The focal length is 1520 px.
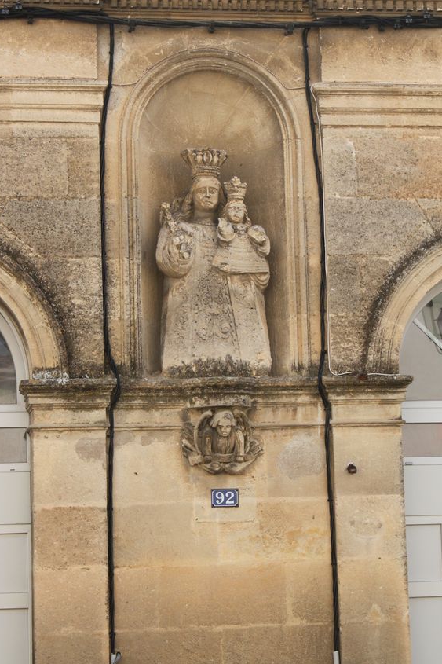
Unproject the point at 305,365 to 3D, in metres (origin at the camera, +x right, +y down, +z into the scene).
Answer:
(0.58, 0.23, 10.53)

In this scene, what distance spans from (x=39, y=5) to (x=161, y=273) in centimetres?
204

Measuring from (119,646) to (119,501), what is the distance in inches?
37.2

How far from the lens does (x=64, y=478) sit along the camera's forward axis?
10.1 meters

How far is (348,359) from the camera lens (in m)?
10.5

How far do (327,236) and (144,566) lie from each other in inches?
102

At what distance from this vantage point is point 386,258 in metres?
10.7

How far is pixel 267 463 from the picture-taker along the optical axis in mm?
10355

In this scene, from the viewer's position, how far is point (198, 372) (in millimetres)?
10332

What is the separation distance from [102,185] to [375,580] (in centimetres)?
326

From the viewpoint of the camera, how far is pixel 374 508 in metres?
10.3

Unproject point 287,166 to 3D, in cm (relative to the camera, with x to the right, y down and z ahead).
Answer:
(47, -118, 1078)

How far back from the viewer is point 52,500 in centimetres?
1006

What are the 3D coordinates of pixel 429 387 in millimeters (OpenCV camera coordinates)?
(1508, 398, 11029)

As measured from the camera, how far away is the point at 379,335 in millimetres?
10532

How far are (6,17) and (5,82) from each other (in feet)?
1.53

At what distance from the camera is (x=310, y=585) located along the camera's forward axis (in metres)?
10.3

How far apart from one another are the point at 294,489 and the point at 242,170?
235 cm
